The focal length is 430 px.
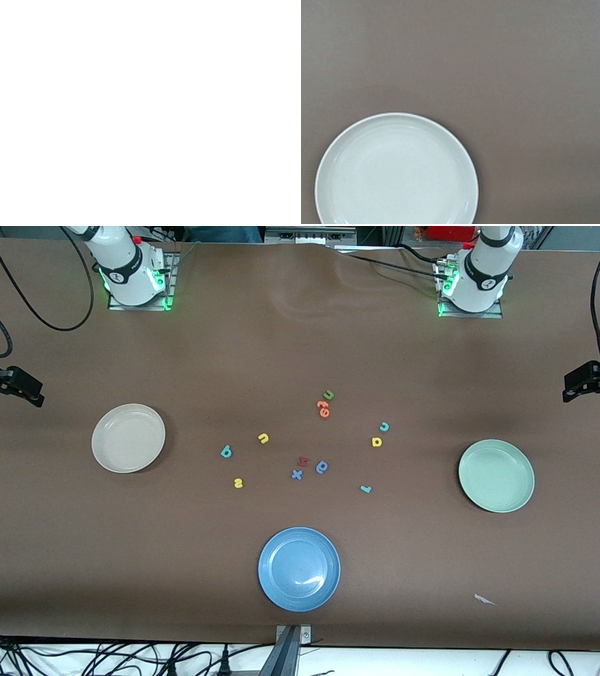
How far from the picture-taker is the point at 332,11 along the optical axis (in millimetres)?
517

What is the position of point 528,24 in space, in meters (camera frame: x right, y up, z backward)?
(0.095, 0.106, -0.528)

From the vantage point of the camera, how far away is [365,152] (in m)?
0.526

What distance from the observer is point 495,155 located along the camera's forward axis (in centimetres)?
53.9

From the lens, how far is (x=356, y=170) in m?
0.528

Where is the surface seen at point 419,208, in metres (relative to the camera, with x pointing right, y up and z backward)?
(-0.039, -0.121, -0.536)

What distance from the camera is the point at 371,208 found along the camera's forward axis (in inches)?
21.02

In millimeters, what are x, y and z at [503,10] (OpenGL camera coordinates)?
(64, 123, -526)

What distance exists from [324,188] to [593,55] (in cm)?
37.0

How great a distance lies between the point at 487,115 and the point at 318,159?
0.725 ft

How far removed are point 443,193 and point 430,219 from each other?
3.8 cm

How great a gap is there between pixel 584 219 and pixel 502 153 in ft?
0.445

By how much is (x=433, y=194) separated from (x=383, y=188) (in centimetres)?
6.4

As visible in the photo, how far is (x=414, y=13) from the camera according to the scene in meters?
0.522

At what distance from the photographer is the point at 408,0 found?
1.706 ft

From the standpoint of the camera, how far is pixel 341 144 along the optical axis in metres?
0.514

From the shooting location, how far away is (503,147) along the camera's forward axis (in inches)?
21.21

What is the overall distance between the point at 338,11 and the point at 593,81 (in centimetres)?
32.5
